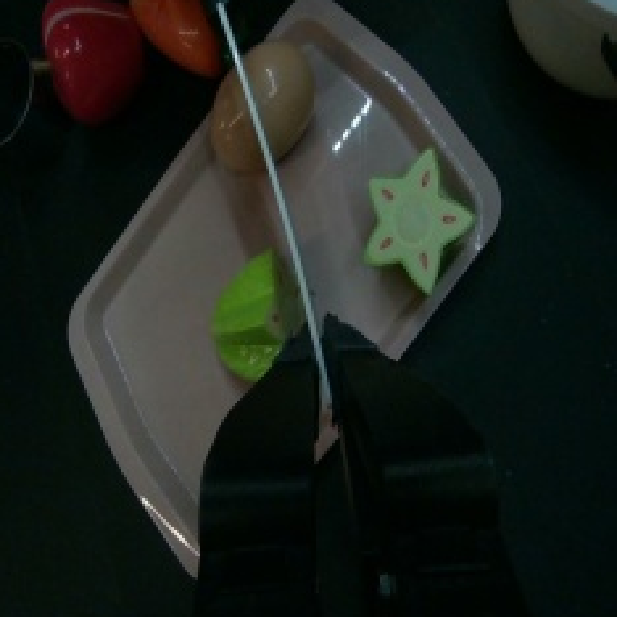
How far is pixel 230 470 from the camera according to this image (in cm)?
7.3

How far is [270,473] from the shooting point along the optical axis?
0.073 m

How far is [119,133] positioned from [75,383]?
124mm

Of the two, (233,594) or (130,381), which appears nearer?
(233,594)

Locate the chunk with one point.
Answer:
[243, 317]

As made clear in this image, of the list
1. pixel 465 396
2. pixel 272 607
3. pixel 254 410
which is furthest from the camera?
pixel 465 396

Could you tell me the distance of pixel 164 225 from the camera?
24.9 cm

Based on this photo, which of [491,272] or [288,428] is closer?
[288,428]

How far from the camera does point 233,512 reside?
0.072 m

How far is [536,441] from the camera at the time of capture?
19.3 cm

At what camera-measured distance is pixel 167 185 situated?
0.246 metres

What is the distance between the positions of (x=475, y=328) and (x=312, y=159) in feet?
0.367

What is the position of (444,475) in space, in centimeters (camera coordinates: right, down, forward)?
(2.4, 2.2, 7.3)

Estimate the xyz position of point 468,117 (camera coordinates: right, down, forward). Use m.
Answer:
(0.086, -0.077, 0.220)

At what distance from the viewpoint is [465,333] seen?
8.04 inches

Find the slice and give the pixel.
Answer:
[415, 214]

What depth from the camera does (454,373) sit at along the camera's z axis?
7.95 inches

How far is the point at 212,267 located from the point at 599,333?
7.89 inches

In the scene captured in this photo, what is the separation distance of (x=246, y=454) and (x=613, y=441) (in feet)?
0.621
